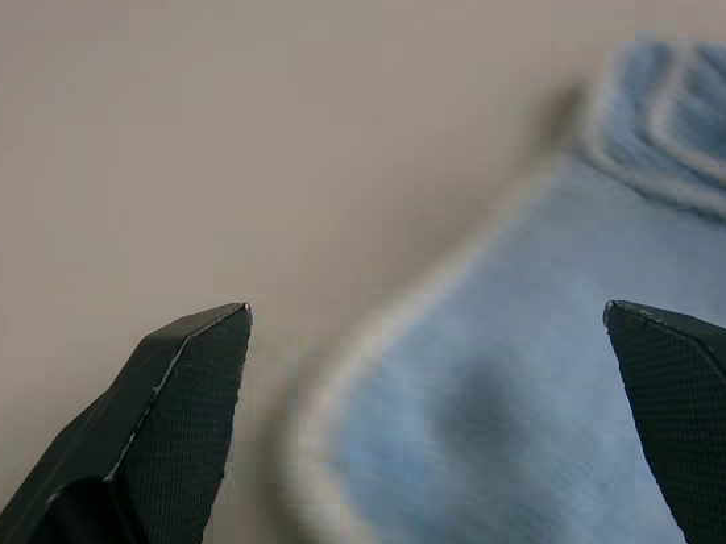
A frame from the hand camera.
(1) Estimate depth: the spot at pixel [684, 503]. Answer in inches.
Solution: The spot at pixel [684, 503] sits about 2.9 inches away.
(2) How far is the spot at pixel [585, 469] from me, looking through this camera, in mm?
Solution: The spot at pixel [585, 469] sits about 117 millimeters away.
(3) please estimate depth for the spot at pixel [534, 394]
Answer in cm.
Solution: Somewhere near 13.0 centimeters.
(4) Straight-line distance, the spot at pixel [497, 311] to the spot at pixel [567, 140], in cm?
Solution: I'd say 12.2 centimeters.
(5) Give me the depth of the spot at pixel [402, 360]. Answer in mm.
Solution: The depth is 135 millimeters.
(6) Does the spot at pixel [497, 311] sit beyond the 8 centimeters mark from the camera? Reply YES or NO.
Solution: YES
